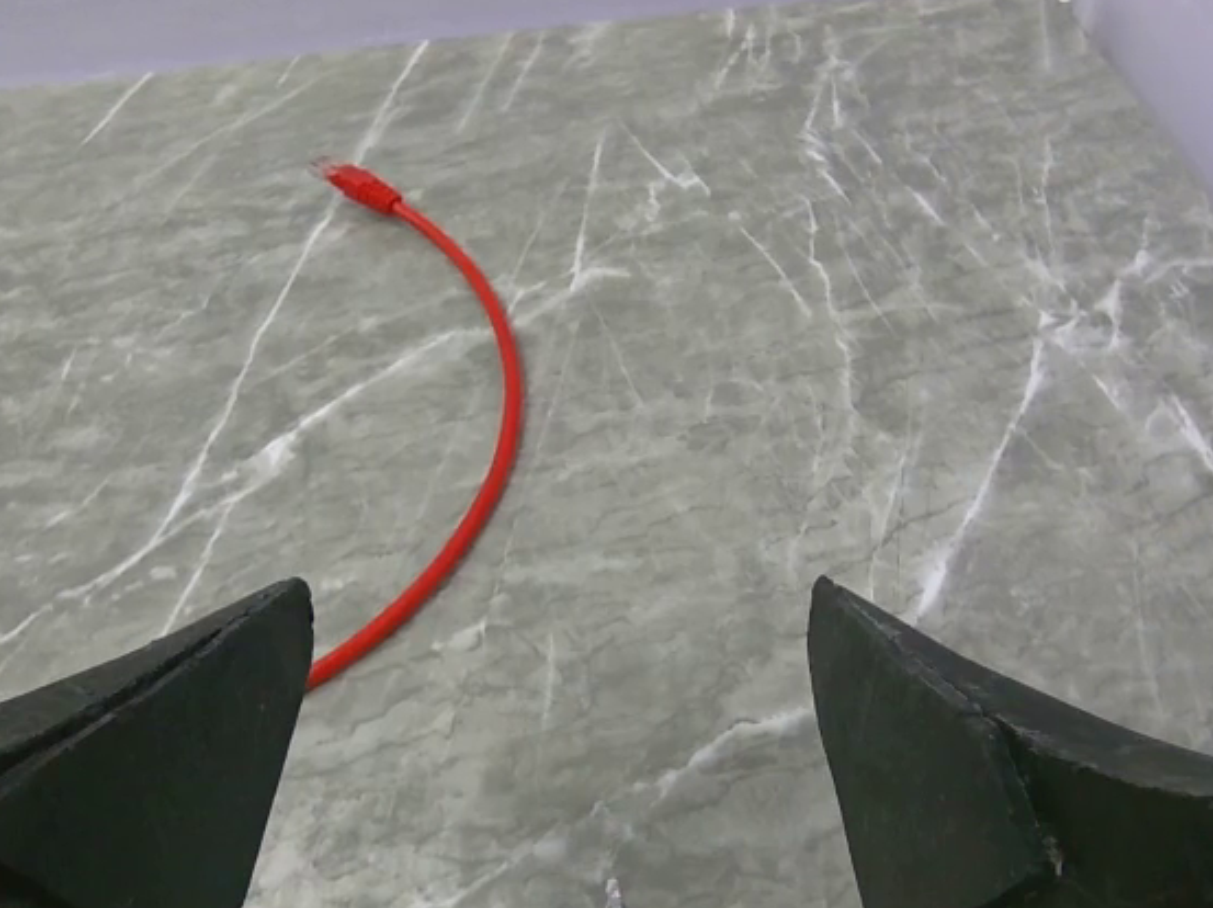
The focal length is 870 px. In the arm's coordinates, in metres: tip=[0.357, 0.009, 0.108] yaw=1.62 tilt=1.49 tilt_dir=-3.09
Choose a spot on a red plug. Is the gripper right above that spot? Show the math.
Red plug: pixel (356, 183)
Going straight down, the gripper lands at: (602, 784)
Offset right in the picture: about -0.102 m
Offset up in the picture: about 0.250 m
Picture right, in the arm's axes = (cos(yaw), sin(yaw)) = (cos(1.62), sin(1.62)) = (-0.049, 0.999)
Picture up, in the arm's axes = (-sin(yaw), cos(yaw)) = (-0.999, -0.049)
Move = offset right * picture right + offset up * picture up = -0.102 * (-0.049, 0.999) + 0.250 * (-0.999, -0.049) = (-0.245, -0.114) m
Target = tip + move = (0.357, 0.009) + (-0.245, -0.114) = (0.112, -0.105) m
Distance to move = sqrt((-0.245)^2 + (-0.114)^2) = 0.270 m
Lined up (within 0.02 m)? 0.270 >= 0.02, so no
